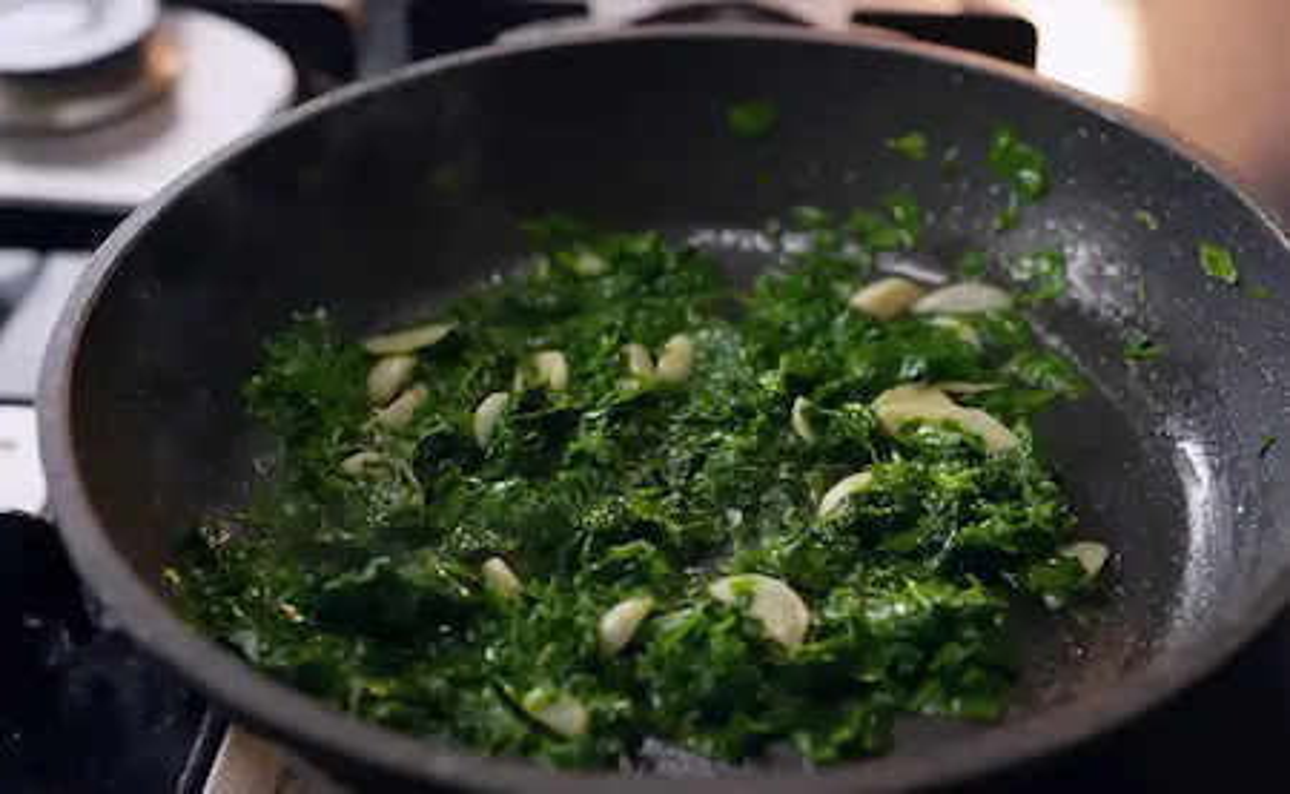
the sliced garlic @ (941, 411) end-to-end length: 3 centimetres
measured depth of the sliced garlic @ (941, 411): 52 centimetres
